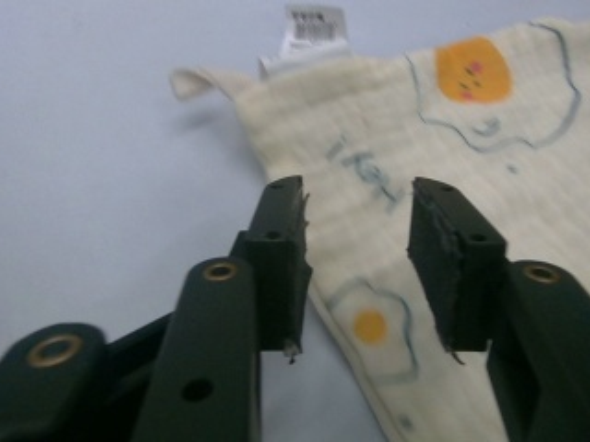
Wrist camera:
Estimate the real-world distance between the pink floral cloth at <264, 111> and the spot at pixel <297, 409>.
I can't find the pink floral cloth in this picture.

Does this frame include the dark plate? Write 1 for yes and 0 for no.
0

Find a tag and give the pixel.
<314, 23>

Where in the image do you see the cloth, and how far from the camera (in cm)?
<531, 139>, 15.0 centimetres

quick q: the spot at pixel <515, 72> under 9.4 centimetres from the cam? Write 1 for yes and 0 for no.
0

